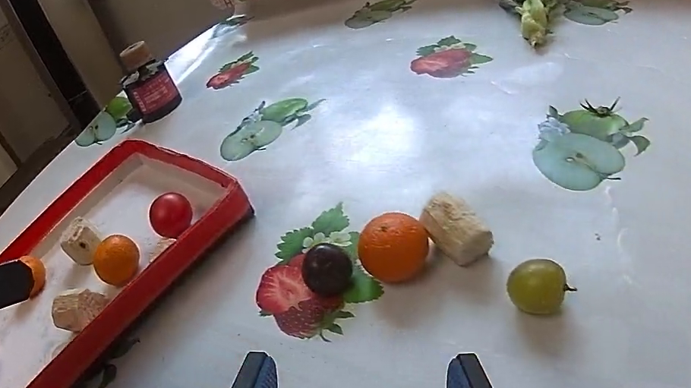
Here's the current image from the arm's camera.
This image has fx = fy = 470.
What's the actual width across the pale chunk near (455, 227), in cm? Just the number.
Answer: 2.5
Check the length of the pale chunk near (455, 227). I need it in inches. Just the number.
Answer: 1.6
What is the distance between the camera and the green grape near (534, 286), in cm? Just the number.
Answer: 19.8
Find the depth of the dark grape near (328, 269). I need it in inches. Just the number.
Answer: 9.4
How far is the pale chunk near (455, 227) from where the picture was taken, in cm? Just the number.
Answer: 22.6
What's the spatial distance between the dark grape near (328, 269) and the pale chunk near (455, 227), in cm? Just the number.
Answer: 6.8
